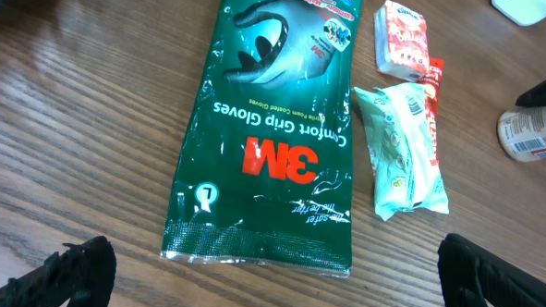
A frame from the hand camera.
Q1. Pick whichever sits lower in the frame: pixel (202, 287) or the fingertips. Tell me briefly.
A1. In the frame, pixel (202, 287) appears lower than the fingertips.

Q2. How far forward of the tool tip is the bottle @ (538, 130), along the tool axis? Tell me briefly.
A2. 222 millimeters ahead.

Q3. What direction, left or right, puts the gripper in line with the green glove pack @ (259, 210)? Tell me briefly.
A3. Left!

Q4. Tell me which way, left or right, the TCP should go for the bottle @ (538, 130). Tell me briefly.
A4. Going by the photo, right.

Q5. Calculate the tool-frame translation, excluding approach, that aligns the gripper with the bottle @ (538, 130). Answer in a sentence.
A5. It's 273 millimeters right and 52 millimeters down in the gripper's frame.

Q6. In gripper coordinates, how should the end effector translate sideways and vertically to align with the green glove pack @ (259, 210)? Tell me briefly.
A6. Shift 17 millimeters left and 64 millimeters down.

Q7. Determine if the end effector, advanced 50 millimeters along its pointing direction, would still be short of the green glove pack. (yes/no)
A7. yes

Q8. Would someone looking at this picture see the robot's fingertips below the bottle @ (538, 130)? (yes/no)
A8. Yes.

